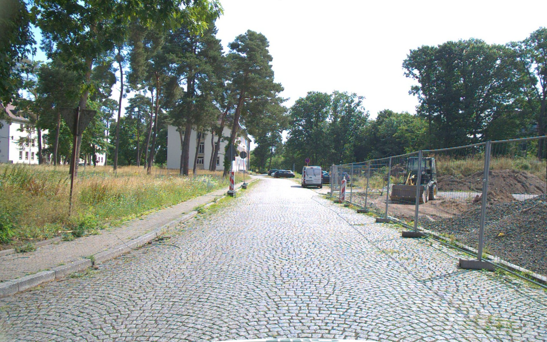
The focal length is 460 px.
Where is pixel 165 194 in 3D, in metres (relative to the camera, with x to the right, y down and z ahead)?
(-4.50, 1.00, 18.43)

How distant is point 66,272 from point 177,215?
322 inches

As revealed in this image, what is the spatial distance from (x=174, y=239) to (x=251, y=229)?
2.20 meters

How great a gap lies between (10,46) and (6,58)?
0.67 meters

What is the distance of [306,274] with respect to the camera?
22.0 ft

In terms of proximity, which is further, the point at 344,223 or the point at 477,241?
the point at 344,223

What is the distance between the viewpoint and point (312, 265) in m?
7.31

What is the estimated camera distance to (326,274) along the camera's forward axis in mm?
6771

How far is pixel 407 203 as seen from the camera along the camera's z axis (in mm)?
25342

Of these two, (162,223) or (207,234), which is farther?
(162,223)

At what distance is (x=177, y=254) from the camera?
327 inches

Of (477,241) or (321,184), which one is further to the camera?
(321,184)

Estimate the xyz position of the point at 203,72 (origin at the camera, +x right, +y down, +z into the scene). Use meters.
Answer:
(-8.08, -9.93, 50.02)

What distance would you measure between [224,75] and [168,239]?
46.9 metres

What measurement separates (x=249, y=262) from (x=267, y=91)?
2000 inches

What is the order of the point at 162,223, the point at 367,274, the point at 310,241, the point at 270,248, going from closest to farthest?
1. the point at 367,274
2. the point at 270,248
3. the point at 310,241
4. the point at 162,223

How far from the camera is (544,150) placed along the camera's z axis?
254 ft

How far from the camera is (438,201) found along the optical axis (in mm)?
25679

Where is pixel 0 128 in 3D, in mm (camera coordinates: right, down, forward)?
(-4700, -633, 7786)

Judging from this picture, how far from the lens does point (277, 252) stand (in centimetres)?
850

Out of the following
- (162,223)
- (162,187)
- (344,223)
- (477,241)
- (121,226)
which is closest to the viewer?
(477,241)

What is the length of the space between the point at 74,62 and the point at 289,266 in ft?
19.0

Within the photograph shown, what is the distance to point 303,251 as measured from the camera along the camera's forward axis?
335 inches
